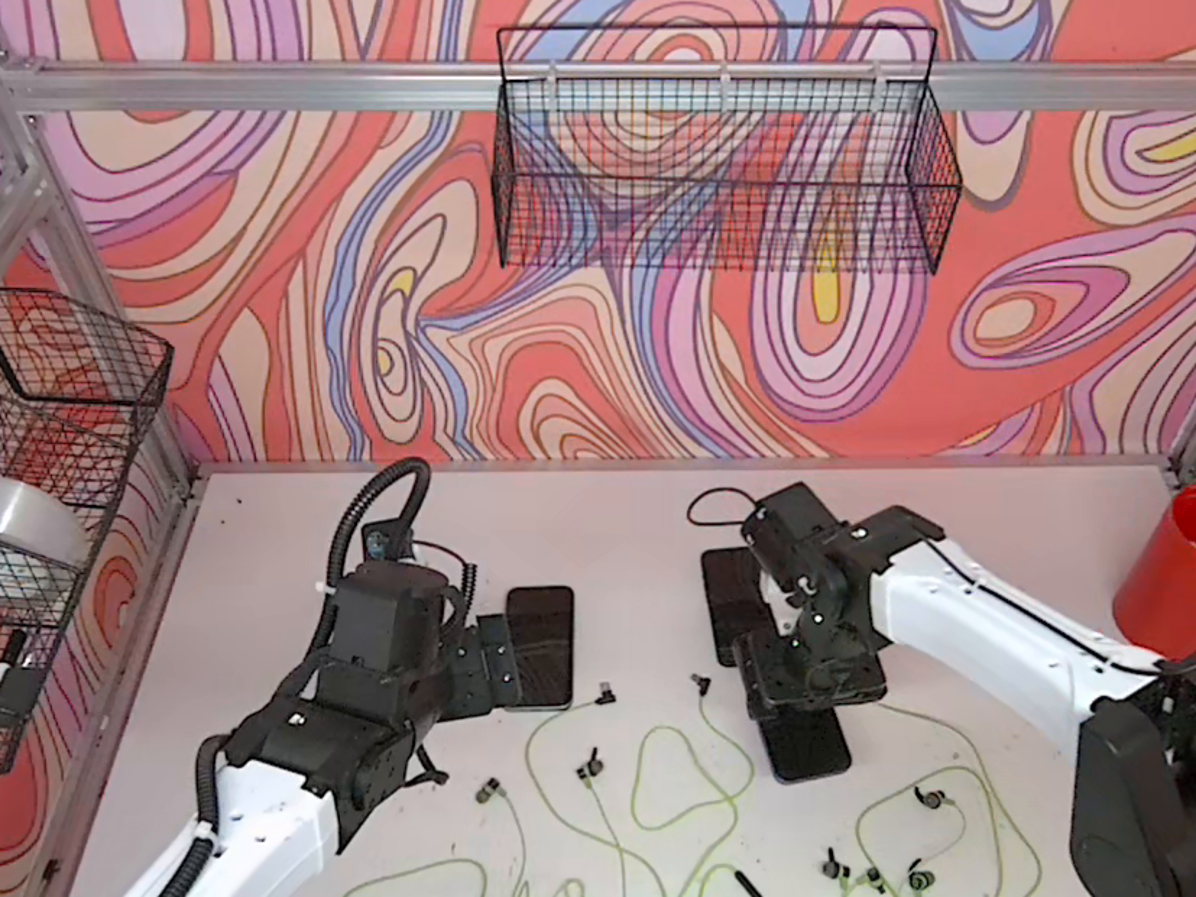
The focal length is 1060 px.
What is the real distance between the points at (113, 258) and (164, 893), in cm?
78.1
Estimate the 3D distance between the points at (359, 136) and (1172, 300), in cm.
83.1
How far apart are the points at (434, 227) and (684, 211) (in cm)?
24.6
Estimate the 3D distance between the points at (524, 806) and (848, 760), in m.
0.293
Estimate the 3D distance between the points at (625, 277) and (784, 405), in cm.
24.6
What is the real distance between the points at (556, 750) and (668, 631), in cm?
17.1
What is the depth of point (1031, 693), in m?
0.590
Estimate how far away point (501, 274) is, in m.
1.078
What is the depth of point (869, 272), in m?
1.092
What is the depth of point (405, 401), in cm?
119.7
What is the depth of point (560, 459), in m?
1.267
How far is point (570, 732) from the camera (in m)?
1.014
